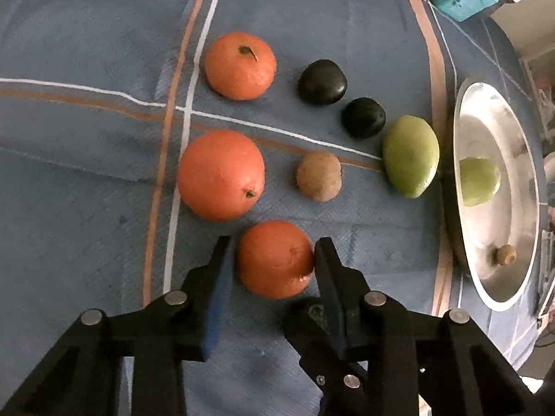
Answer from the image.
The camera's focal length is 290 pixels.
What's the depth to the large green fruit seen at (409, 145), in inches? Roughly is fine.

about 6 in

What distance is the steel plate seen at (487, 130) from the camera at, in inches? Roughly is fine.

about 10 in

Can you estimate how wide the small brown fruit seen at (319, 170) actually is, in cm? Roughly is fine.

about 2 cm

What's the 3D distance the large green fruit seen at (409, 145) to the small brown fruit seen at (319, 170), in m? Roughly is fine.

about 0.06 m

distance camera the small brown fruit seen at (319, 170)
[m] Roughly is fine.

about 0.14 m

